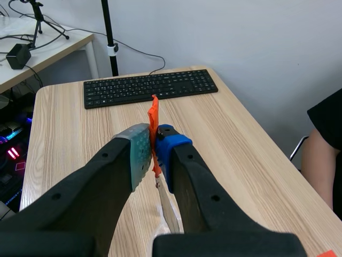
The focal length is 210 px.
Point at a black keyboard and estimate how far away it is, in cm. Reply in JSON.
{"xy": [149, 88], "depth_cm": 67.3}
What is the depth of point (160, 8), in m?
0.742
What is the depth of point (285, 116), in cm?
83.7
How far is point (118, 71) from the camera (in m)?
1.020
